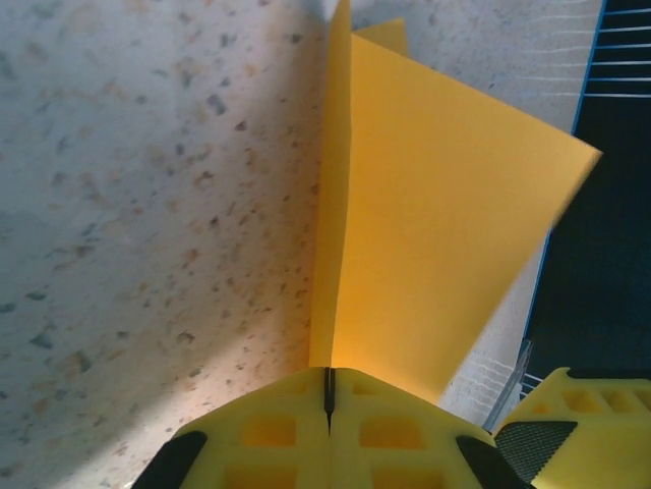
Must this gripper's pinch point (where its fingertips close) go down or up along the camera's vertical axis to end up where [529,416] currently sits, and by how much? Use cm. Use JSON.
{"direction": "down", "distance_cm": 2.0}

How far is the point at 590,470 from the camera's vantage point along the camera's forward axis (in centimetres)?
12.6

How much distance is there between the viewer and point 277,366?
12.0 cm

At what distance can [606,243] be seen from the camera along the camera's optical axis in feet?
1.68

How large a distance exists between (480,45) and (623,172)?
42.1 centimetres

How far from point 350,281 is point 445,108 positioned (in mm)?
53

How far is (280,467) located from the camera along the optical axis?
0.06 m

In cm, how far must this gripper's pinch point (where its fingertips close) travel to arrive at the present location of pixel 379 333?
3.1

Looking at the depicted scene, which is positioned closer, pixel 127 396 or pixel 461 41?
pixel 127 396

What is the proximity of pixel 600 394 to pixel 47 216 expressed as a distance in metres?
0.16

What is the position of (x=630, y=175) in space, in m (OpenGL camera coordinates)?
(0.376, 0.084, -0.483)

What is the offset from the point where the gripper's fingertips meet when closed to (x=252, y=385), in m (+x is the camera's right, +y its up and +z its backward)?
(-0.022, -0.006, -0.020)

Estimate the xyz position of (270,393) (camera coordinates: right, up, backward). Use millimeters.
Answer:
(-11, -29, -76)

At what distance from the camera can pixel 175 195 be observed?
8.0cm

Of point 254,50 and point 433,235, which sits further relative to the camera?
point 433,235

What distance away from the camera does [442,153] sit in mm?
104

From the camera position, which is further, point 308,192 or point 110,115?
point 308,192

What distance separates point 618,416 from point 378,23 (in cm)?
14.1

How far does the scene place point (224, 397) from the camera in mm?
106

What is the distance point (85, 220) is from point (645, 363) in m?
0.67

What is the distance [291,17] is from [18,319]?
0.271ft

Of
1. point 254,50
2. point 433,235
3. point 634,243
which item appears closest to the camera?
point 254,50

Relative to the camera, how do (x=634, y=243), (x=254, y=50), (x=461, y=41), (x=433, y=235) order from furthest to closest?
(x=634, y=243), (x=461, y=41), (x=433, y=235), (x=254, y=50)

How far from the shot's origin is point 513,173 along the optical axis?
0.10 m

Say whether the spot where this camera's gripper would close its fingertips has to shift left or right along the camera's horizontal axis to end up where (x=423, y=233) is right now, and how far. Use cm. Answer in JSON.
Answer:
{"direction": "right", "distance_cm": 2.6}

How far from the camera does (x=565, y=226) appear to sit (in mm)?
530

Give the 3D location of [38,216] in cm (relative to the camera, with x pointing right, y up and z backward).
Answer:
(-4.5, 0.4, -6.2)
